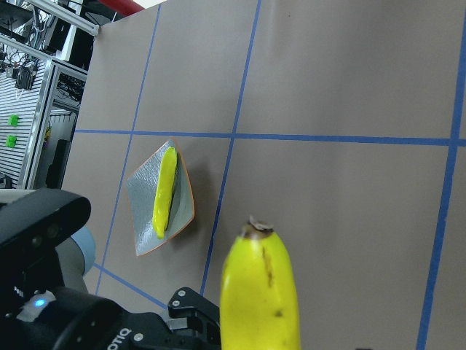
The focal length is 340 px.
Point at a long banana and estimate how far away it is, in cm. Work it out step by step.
Position in the image: (259, 313)
Endpoints: (221, 283), (294, 283)
Apparent size = 294 - 221 = 73 px
Actual size ≈ 3.3 cm
Distance = focal length * actual size / apparent size = 340 * 3.3 / 73 = 15.4 cm
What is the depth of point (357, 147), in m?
0.54
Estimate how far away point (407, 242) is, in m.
0.46
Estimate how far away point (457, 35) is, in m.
0.47
